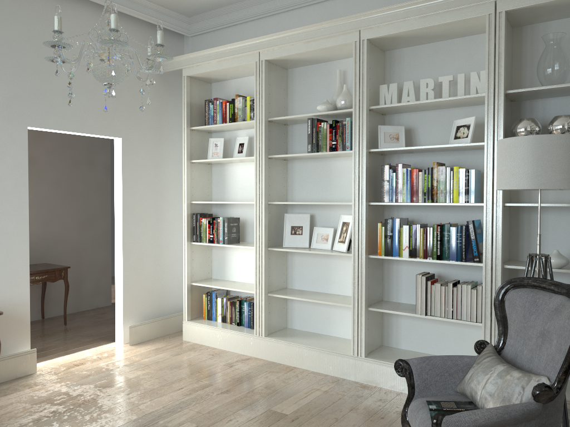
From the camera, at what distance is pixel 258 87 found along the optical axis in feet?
14.2

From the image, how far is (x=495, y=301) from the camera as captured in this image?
264cm

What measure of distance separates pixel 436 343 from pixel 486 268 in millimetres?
890

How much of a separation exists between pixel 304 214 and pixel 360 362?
4.45 ft

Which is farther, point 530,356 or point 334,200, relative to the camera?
point 334,200

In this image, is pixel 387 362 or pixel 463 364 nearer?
pixel 463 364

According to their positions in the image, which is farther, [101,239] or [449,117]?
[101,239]

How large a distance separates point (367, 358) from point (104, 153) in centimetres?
443

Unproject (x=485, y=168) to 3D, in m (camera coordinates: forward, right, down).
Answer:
(3.25, 1.32, -0.30)

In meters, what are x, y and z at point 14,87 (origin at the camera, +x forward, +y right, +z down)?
(3.92, -2.15, -1.01)

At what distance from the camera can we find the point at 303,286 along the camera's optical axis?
456cm

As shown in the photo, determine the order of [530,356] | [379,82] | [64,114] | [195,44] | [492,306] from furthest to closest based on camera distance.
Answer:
[195,44]
[64,114]
[379,82]
[492,306]
[530,356]

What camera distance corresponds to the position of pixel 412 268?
3.95 m

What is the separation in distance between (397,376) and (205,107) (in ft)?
10.1

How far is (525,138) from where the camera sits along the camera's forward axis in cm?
248

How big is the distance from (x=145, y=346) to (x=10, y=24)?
3.01m

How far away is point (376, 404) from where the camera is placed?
340cm

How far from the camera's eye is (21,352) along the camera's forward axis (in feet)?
12.9

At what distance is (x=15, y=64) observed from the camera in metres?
3.93

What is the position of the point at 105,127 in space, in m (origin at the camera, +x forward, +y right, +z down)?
(4.60, -1.67, -0.80)

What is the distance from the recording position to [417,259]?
3.59 meters

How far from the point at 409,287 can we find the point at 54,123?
3.27 meters

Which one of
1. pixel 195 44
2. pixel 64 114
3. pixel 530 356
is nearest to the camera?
pixel 530 356
